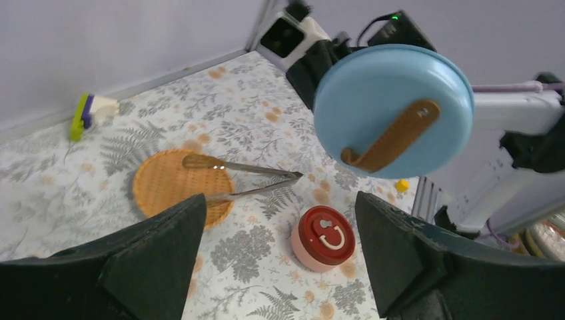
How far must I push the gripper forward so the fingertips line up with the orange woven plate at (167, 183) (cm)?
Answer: 22.3 cm
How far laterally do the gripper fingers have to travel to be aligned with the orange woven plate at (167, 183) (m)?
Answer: Left by 0.210 m
